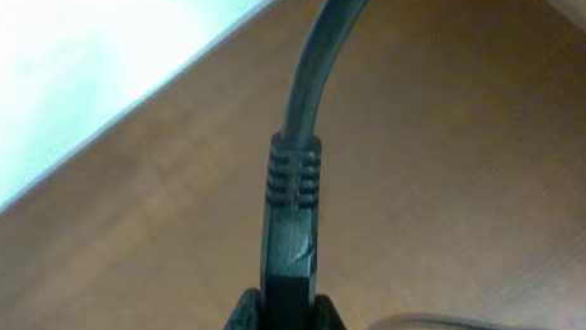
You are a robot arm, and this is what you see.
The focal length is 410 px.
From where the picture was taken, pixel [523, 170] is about thirty-nine centimetres away.
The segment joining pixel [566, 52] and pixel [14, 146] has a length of sixty centimetres.
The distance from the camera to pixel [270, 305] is nine centimetres.
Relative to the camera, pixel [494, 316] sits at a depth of thirty-six centimetres.
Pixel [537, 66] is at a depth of forty-one centimetres.
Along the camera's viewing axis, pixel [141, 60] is forty-seven centimetres out.
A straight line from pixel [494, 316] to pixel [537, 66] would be twenty-five centimetres long.
